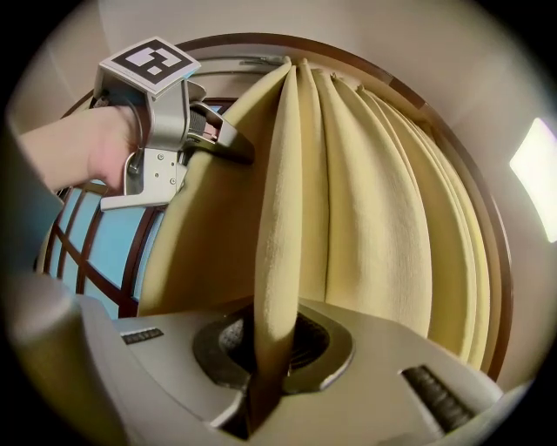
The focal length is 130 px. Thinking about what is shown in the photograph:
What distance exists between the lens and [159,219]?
24.5 centimetres
